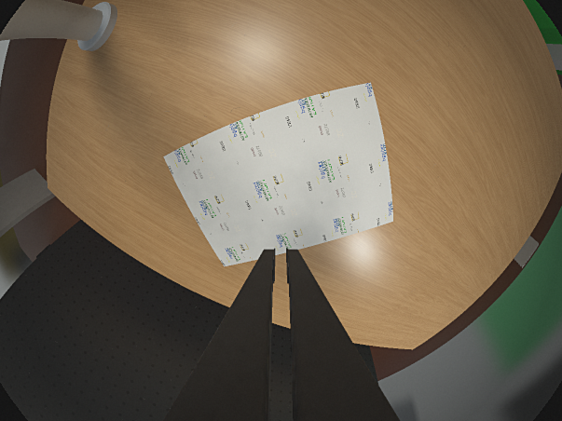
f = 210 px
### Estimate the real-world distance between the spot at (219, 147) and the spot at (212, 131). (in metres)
0.023 m

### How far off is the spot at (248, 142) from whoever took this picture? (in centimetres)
24.7 cm

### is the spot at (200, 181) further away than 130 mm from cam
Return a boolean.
true

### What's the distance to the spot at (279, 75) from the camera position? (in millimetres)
207 mm

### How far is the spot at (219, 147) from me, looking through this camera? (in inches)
9.8 in

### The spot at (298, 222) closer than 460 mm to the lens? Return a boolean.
true

